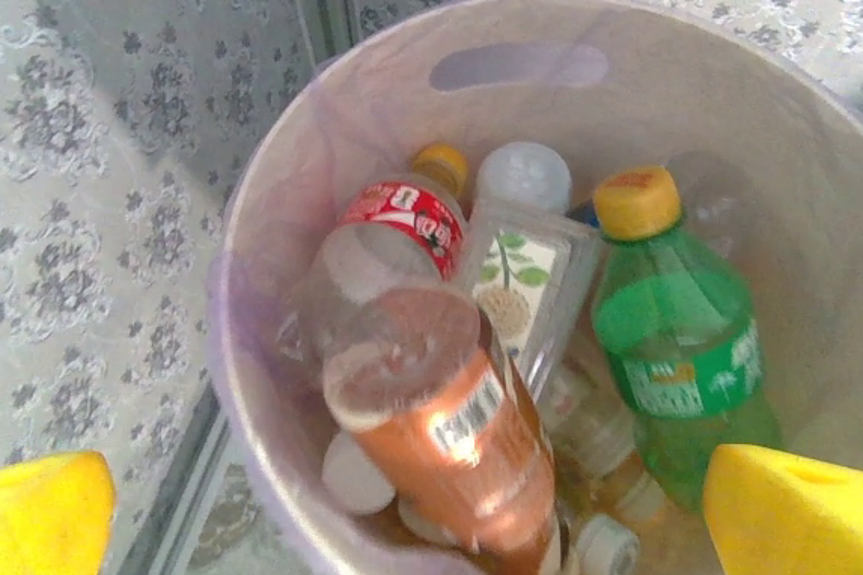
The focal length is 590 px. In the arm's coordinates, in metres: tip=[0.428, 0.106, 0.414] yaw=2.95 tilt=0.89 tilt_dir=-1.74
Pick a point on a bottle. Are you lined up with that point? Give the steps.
Bottle: at (672, 312)
Going straight down, the gripper lands at: (415, 514)
Gap right in the picture ≈ 0.098 m
Gap up in the picture ≈ 0.071 m
Picture right, in the arm's axes = (cos(yaw), sin(yaw)) = (cos(2.95), sin(2.95)) = (-0.982, 0.190)
Picture up, in the arm's axes = (-sin(yaw), cos(yaw)) = (-0.190, -0.982)
Move = gap right × picture right + gap up × picture up = 0.098 × (-0.982, 0.190) + 0.071 × (-0.190, -0.982) = (-0.110, -0.051) m
Target = tip + move = (0.428, 0.106) + (-0.110, -0.051) = (0.318, 0.055) m
Distance to move = √((-0.110)² + (-0.051)²) = 0.121 m
Lined up (within 0.02 m)? 0.121 ≥ 0.02, so no
